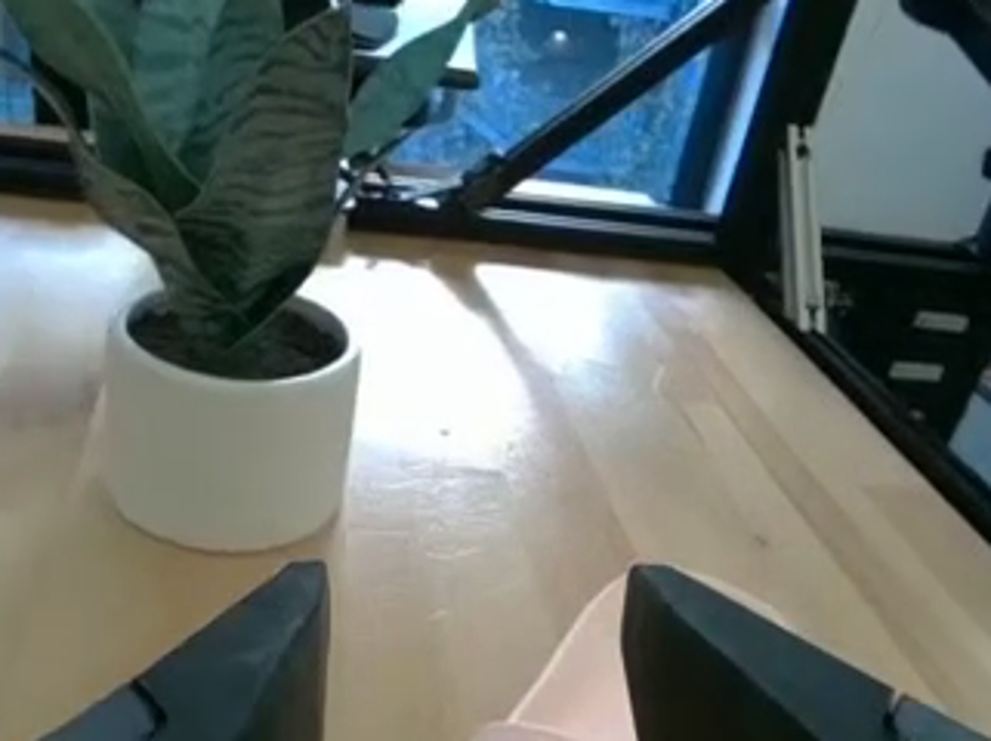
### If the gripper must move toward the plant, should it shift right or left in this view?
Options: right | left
left

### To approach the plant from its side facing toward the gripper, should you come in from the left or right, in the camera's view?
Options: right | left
right

